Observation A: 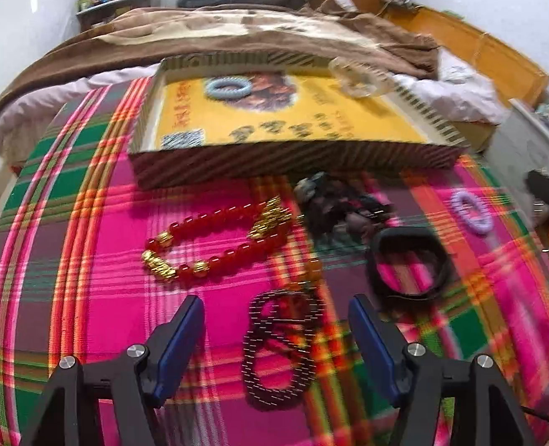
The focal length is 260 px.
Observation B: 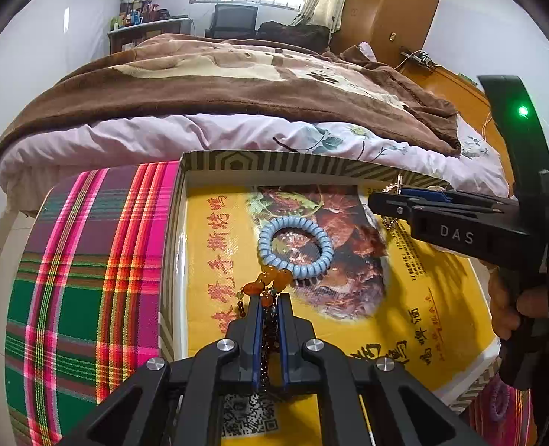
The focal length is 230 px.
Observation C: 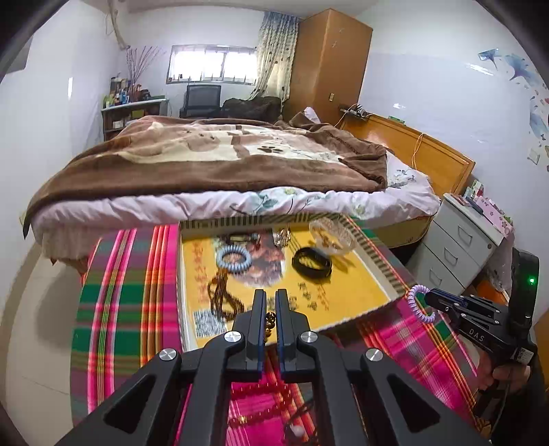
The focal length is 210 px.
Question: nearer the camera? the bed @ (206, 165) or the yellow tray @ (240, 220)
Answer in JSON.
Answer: {"result": "yellow tray"}

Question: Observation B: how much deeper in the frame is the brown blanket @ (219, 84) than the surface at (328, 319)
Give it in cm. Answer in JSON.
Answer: {"result_cm": 34.7}

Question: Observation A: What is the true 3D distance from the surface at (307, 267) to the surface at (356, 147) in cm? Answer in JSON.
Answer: {"result_cm": 10.2}

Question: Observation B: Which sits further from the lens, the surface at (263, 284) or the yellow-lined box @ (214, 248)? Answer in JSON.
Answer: {"result": "yellow-lined box @ (214, 248)"}

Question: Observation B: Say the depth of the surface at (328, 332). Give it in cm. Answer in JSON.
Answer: {"result_cm": 12.9}

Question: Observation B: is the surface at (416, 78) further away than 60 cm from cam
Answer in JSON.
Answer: {"result": true}

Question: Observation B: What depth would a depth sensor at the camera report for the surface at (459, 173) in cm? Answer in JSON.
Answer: {"result_cm": 54.4}

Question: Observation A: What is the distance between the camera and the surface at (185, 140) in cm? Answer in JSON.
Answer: {"result_cm": 20.7}

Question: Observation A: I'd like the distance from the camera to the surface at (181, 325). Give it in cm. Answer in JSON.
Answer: {"result_cm": 8.8}

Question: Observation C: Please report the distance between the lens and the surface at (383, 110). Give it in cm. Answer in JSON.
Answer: {"result_cm": 151.0}

